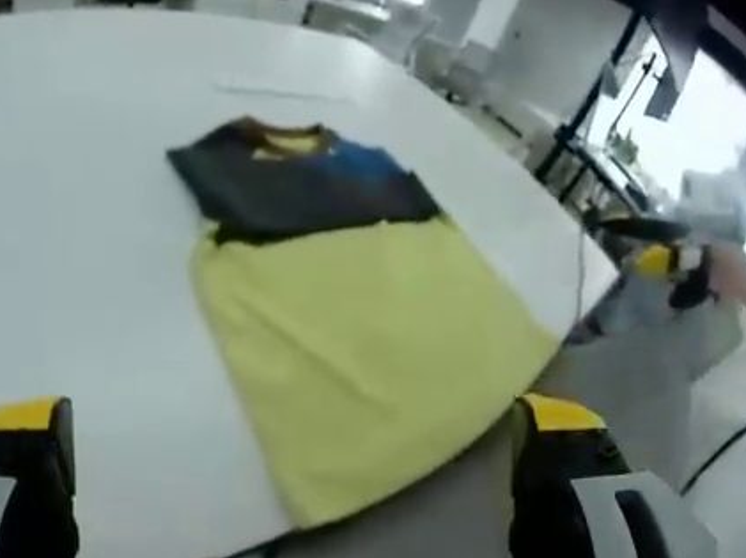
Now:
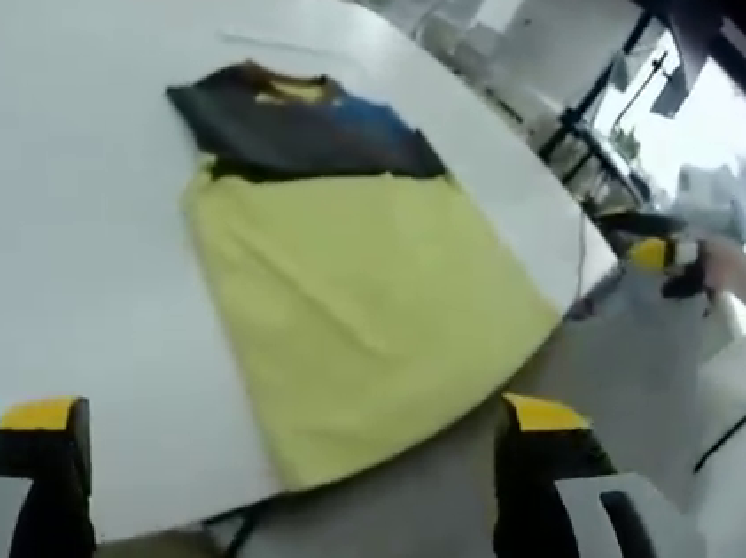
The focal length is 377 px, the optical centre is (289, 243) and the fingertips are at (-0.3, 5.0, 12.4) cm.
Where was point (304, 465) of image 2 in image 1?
[312, 505]
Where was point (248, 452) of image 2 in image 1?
[259, 495]
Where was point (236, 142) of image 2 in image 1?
[237, 205]
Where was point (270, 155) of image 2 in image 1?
[270, 215]
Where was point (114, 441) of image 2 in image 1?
[121, 488]
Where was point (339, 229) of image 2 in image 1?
[337, 283]
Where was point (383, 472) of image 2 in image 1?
[386, 507]
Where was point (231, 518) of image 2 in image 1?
[249, 556]
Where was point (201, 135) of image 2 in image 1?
[203, 201]
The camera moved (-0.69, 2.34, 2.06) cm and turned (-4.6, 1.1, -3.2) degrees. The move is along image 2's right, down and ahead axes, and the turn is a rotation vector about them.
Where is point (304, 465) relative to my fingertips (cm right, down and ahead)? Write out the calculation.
In image 1: (312, 505)
Lens distortion: too large to triangulate
Depth: about 18.3 cm
Right of the camera: about 0.8 cm
Down from the camera: about 12.3 cm
Offset = (right, down, depth) - fingertips = (0.8, 12.3, 18.3) - (-0.3, 5.0, 12.4) = (1.1, 7.3, 5.9) cm
If I closed now, would that point be between the fingertips? no
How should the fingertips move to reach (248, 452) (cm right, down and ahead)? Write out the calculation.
In image 1: (259, 495)
Lens distortion: too large to triangulate
Depth: about 18.1 cm
Right of the camera: about -2.2 cm
Down from the camera: about 11.3 cm
Offset = (right, down, depth) - fingertips = (-2.2, 11.3, 18.1) - (-0.3, 5.0, 12.4) = (-1.9, 6.3, 5.7) cm
If I closed now, would that point be between the fingertips? no
